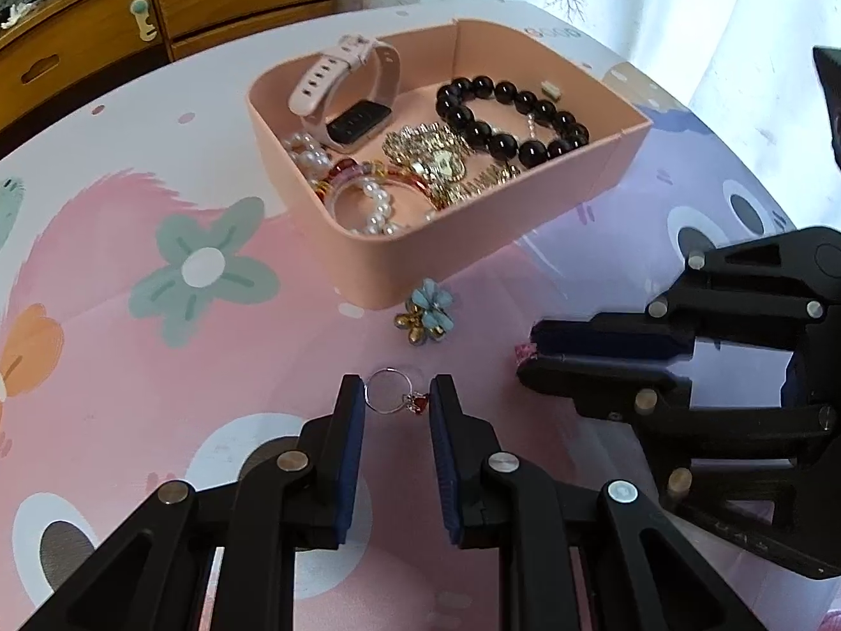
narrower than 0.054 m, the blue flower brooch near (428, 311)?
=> yes
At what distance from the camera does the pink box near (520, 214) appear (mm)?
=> 158 mm
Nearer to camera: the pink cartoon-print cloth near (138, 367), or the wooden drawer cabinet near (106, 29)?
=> the pink cartoon-print cloth
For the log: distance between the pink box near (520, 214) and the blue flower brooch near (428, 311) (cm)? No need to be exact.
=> 6 cm
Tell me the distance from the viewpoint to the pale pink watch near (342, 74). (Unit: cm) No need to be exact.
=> 16 cm
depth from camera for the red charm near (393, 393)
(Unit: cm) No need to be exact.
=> 14 cm
